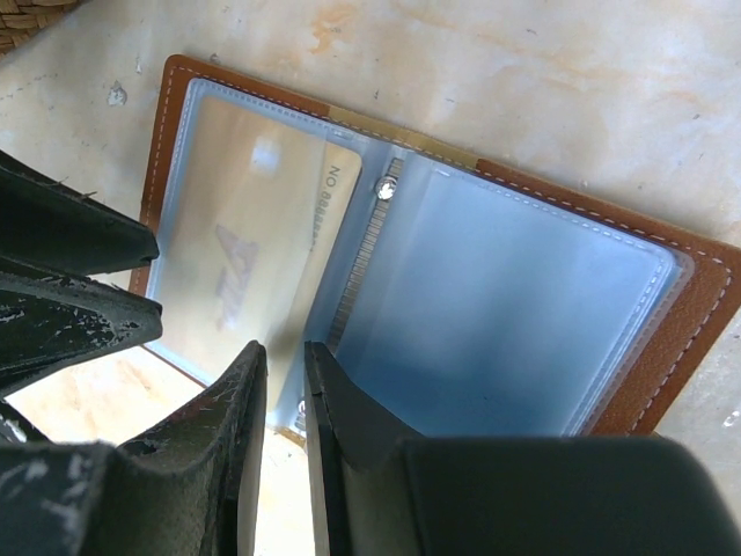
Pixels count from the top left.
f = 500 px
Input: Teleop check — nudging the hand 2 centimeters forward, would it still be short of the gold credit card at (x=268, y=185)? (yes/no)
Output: yes
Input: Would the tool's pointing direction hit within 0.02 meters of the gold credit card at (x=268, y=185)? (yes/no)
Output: no
